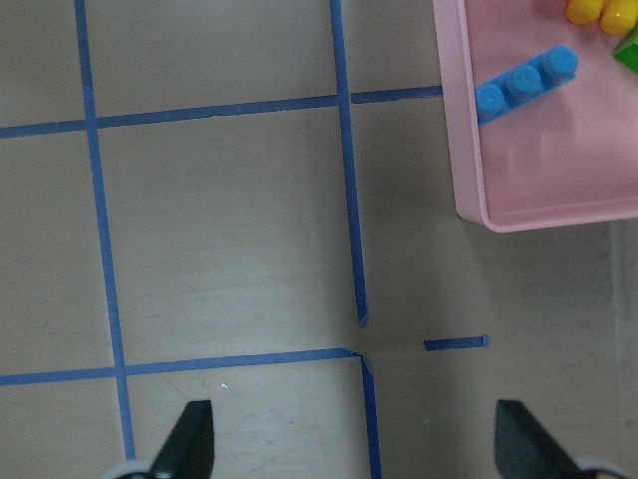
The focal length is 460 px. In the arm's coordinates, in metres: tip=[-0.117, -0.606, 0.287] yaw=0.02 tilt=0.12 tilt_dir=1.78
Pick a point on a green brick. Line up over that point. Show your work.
Green brick: pixel (621, 55)
Where the gripper would land: (344, 301)
Gap right in the picture ≈ 0.251 m
Gap up in the picture ≈ 0.220 m
Picture right, in the arm's axes = (cos(yaw), sin(yaw)) = (cos(0.02), sin(0.02)) = (1.000, 0.020)
Picture up, in the arm's axes = (-sin(yaw), cos(yaw)) = (-0.020, 1.000)
Move = gap right · picture right + gap up · picture up = 0.251 · (1.000, 0.020) + 0.220 · (-0.020, 1.000) = (0.247, 0.225) m
Target = tip + move = (-0.117, -0.606) + (0.247, 0.225) = (0.130, -0.381) m
Length of the move = √(0.247² + 0.225²) = 0.334 m
Lined up to begin with (within 0.02 m)? 0.334 ≥ 0.02, so no
